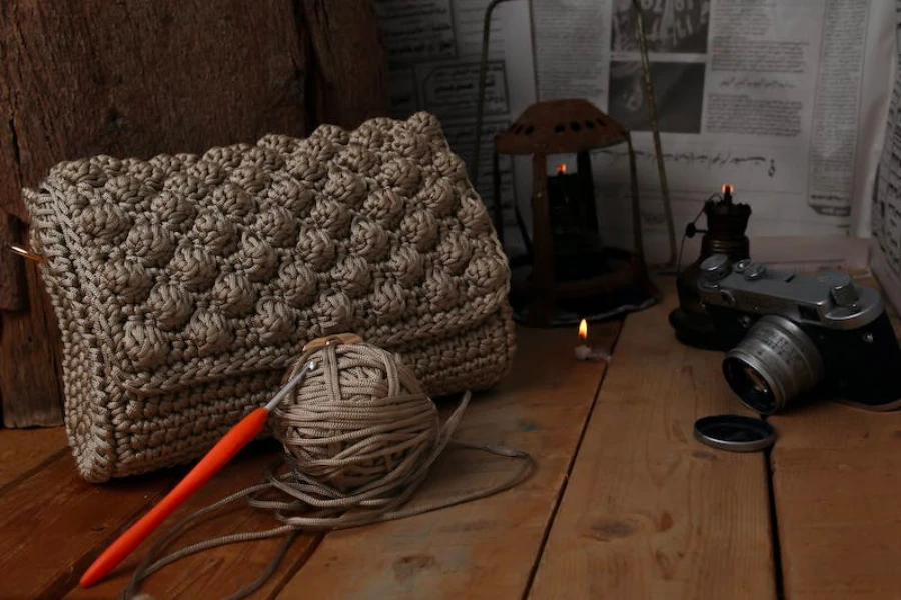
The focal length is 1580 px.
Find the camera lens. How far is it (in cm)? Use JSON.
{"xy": [773, 365], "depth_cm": 87.3}
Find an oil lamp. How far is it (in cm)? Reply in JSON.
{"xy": [710, 244], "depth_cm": 100.7}
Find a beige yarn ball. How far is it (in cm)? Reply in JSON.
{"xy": [356, 423], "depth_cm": 78.3}
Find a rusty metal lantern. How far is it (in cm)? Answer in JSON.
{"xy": [577, 141], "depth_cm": 103.3}
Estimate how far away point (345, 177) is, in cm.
87.3
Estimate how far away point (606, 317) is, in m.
1.087
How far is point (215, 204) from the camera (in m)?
0.842
